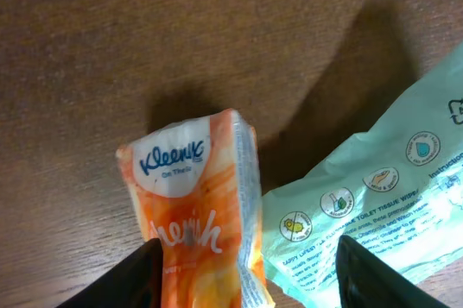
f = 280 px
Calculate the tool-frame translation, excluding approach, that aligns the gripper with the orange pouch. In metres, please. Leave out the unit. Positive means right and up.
-0.021, 0.023
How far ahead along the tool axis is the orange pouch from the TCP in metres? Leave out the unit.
0.016
